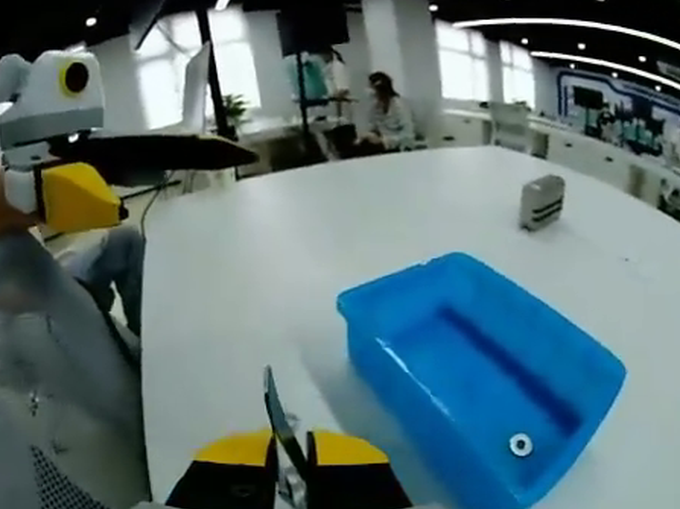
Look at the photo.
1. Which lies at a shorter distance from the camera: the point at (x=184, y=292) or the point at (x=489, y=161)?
point at (x=184, y=292)
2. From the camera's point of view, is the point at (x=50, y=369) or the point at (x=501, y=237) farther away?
point at (x=501, y=237)
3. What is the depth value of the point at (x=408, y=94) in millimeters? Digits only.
3656
